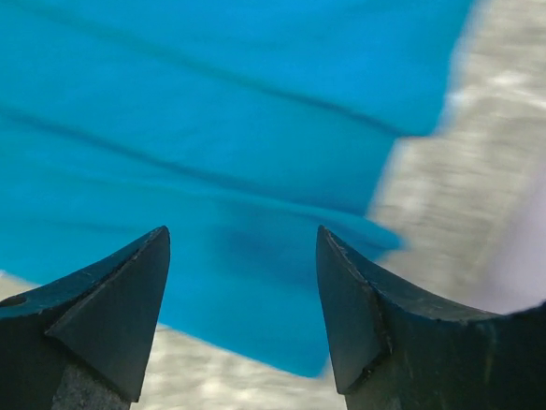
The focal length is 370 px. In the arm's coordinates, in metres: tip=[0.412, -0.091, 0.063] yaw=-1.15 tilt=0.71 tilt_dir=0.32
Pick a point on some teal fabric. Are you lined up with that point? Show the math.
Teal fabric: pixel (226, 107)
Where the gripper would land if lowered vertically: (237, 209)
Gap right in the image ≈ -0.005 m
Gap up in the image ≈ 0.055 m
Image right, in the arm's axes = (cos(yaw), sin(yaw)) = (cos(-1.15), sin(-1.15)) = (0.408, -0.913)
Image up, in the arm's axes = (-sin(yaw), cos(yaw)) = (0.913, 0.408)
Move = gap right × image right + gap up × image up = -0.005 × (0.408, -0.913) + 0.055 × (0.913, 0.408) = (0.048, 0.027) m
Target = tip + move = (0.412, -0.091) + (0.048, 0.027) = (0.460, -0.064) m
Distance to move = √(0.048² + 0.027²) = 0.055 m
Lined up (within 0.02 m)? 0.055 ≥ 0.02, so no
